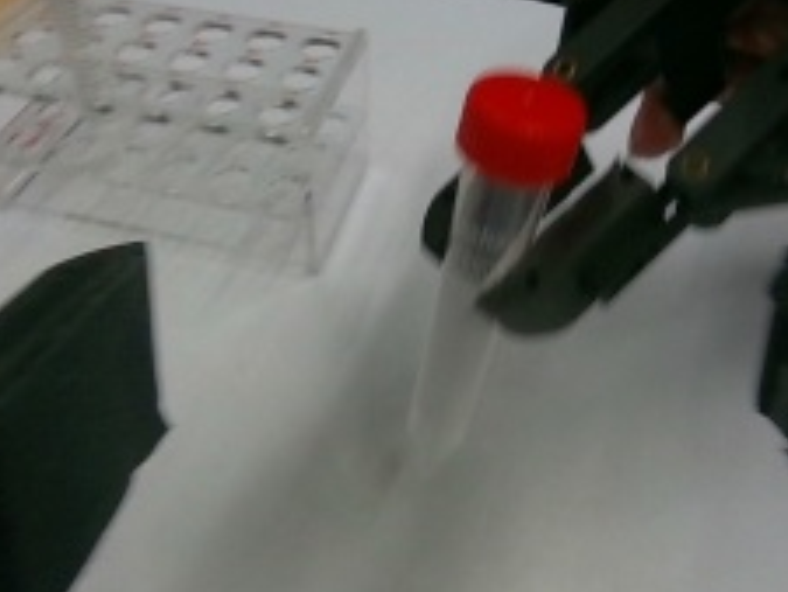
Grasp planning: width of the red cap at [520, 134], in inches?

~0.8 inches

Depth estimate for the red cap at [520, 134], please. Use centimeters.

~12.5 centimeters

